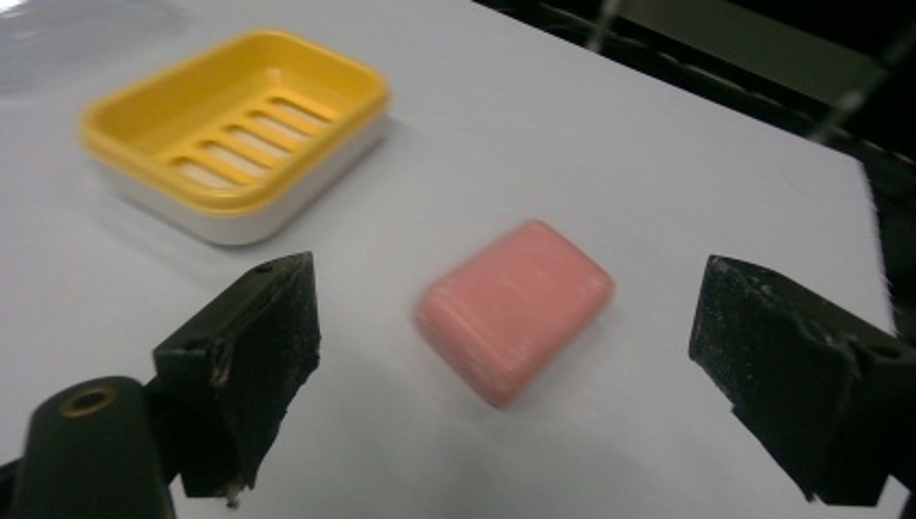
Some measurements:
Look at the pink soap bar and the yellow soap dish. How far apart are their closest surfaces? 2.9 inches
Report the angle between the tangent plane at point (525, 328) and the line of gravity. 88°
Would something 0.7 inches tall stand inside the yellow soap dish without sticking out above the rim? yes
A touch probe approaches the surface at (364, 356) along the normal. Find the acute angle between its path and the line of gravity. 0°
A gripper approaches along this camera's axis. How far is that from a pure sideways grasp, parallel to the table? 49°
